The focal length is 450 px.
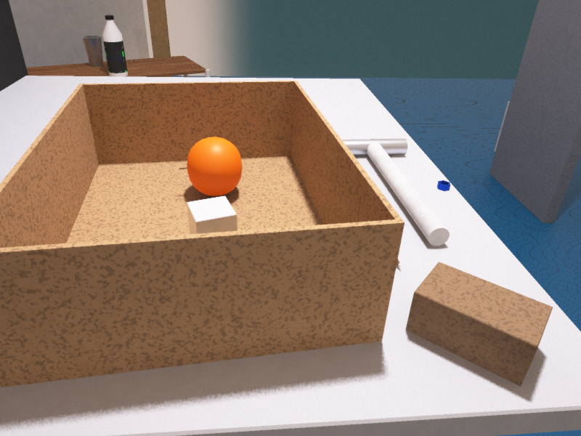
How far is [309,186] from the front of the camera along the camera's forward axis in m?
0.61

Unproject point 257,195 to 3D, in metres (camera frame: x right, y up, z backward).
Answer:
(-0.044, 0.029, -0.600)

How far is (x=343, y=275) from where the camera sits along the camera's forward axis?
1.121 ft

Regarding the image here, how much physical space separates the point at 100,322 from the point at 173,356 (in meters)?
0.06

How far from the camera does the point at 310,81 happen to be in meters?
1.14

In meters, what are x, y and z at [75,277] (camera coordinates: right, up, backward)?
(-0.143, -0.040, -0.300)

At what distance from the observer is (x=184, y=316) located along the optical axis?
0.33 metres

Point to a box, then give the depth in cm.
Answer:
(478, 321), 35.1 cm

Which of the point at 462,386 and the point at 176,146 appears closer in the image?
the point at 462,386

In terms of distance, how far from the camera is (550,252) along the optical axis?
218.0 centimetres

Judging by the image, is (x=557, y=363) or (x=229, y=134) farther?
(x=229, y=134)

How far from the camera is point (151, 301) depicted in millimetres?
321

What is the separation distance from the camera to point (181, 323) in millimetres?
337

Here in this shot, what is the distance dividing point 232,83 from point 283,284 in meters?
0.40

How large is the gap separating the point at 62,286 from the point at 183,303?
0.08m

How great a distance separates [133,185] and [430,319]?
425 millimetres

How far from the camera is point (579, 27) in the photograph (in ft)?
6.95

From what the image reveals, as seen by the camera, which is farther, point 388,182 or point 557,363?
point 388,182

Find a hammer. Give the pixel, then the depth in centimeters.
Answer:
[401, 184], 59.8 centimeters
